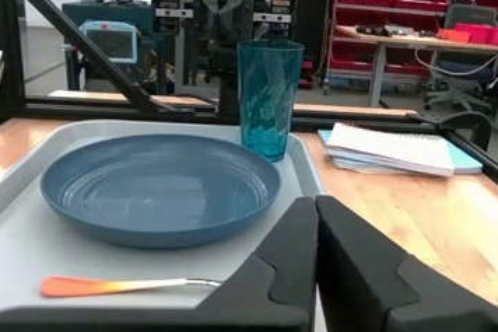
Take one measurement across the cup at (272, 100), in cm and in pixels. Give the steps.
Actual span ≈ 6.9 cm
Opposite edges: (239, 100), (293, 100)
Span in pixels = 293 − 239 = 54 px
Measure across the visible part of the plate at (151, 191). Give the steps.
Actual span ≈ 22.9 cm
Opposite edges: (42, 191), (277, 191)
Span in pixels = 277 − 42 = 235 px
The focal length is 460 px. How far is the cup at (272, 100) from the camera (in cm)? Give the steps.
Depth = focal length × actual span / span in pixels = 460 × 6.9 / 54 = 58.8 cm
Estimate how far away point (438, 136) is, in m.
0.74
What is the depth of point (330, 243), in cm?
8.4
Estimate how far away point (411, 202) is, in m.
0.54
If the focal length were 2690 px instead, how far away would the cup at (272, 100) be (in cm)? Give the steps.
Depth = focal length × actual span / span in pixels = 2690 × 6.9 / 54 = 343.7 cm
